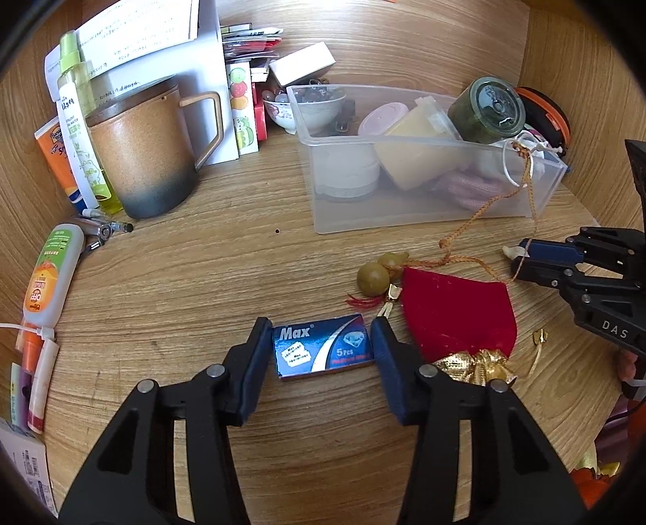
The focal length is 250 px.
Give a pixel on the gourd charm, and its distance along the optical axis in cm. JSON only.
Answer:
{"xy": [380, 275], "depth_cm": 13.4}

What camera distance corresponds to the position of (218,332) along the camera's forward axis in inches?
4.97

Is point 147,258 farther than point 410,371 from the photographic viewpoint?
Yes

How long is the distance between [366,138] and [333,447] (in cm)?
15.3

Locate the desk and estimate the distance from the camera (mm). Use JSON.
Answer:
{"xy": [202, 283], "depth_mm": 146}

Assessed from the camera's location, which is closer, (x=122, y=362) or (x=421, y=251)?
(x=122, y=362)

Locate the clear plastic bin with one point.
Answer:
(424, 210)

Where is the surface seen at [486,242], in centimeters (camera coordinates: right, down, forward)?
(13.7, -1.6, 17.6)

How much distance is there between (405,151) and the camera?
0.13 m

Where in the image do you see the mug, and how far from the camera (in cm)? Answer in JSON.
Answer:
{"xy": [149, 158], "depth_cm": 14.7}

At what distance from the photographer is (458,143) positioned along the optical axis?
0.12 meters

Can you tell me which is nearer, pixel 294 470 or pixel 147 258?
pixel 294 470

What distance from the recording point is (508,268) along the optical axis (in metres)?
0.16

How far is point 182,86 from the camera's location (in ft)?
0.54

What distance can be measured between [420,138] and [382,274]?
8.2cm

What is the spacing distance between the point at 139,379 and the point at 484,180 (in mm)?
268

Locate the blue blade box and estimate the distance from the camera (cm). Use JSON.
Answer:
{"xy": [323, 350], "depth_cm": 11.3}

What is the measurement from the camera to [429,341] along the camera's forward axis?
0.353 feet

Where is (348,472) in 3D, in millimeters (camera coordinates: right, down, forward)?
(11, 96, 82)

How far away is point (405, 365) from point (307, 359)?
0.160 feet

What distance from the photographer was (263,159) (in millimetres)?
247

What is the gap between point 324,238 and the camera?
0.569ft
